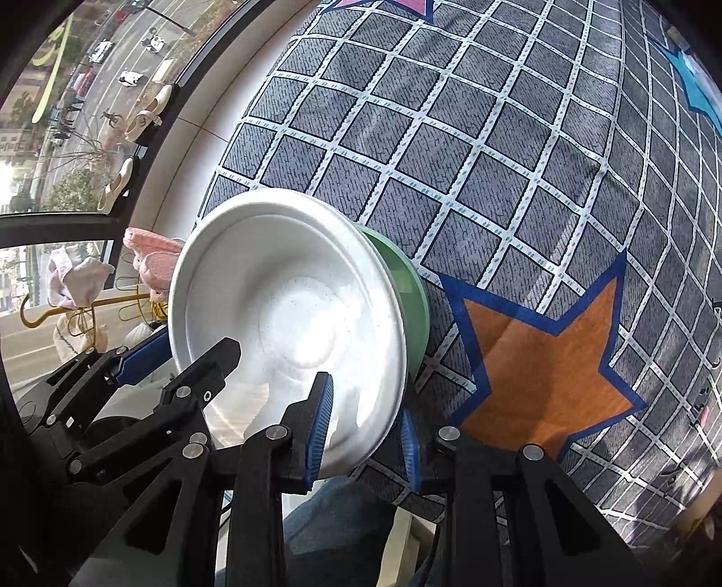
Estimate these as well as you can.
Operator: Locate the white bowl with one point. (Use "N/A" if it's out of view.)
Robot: (289, 316)
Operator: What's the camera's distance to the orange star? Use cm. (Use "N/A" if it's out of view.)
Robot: 16.7
